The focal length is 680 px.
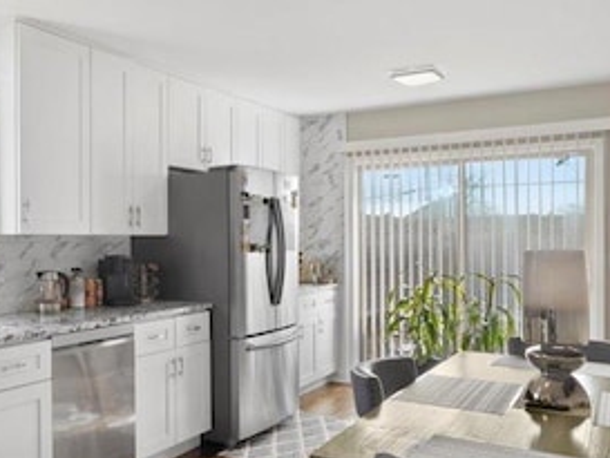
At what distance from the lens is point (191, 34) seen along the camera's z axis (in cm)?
373

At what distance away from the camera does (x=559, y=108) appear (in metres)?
5.68

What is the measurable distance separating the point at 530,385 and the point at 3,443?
2056mm

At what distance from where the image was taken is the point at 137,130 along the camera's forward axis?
4.16 meters

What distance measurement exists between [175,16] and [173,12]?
0.07 m

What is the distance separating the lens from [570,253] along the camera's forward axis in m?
3.01

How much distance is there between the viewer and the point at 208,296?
172 inches

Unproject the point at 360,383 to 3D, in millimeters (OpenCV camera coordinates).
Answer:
(177, 544, 2492)

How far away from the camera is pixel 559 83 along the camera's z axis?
18.2 feet

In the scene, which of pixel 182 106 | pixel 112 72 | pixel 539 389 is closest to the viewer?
pixel 539 389

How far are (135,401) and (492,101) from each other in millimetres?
3780

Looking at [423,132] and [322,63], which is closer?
[322,63]

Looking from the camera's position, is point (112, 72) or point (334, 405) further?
point (334, 405)

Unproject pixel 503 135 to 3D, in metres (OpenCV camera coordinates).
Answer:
(1.45, -0.72, 5.73)

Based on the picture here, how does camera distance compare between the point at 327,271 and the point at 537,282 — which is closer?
the point at 537,282

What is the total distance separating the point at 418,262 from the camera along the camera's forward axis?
6.05m

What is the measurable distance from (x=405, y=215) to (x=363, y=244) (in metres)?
0.44

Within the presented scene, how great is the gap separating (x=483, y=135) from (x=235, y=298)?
2.59 m

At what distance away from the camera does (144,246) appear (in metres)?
4.56

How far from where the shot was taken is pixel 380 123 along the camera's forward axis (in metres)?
6.22

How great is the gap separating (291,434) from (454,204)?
2406mm

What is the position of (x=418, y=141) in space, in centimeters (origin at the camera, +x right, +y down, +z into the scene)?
(88, -72, 600)

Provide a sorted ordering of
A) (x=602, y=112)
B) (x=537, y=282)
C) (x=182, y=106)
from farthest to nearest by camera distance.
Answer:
(x=602, y=112), (x=182, y=106), (x=537, y=282)
